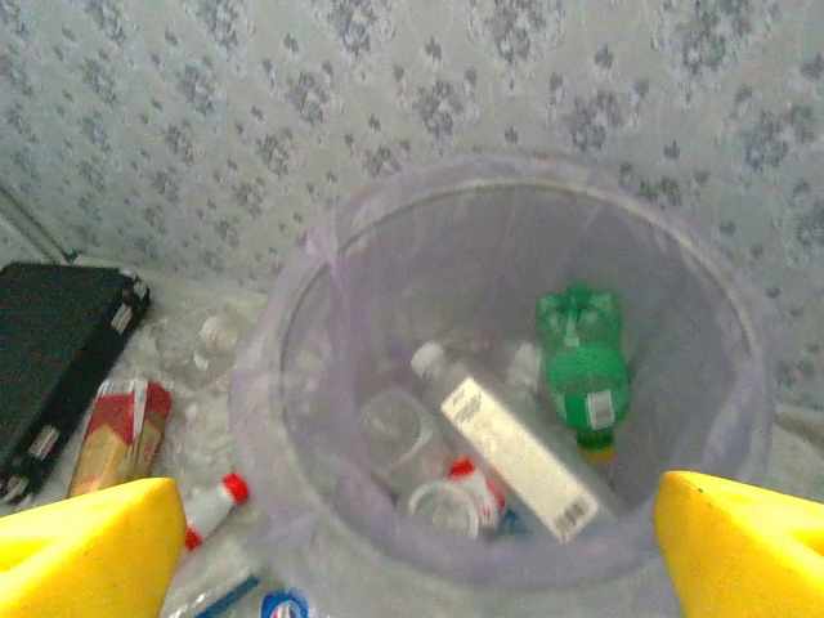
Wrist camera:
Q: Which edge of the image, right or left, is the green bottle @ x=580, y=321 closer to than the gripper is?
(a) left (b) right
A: (b)
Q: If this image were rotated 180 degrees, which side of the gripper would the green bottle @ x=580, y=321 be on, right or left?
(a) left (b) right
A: (a)
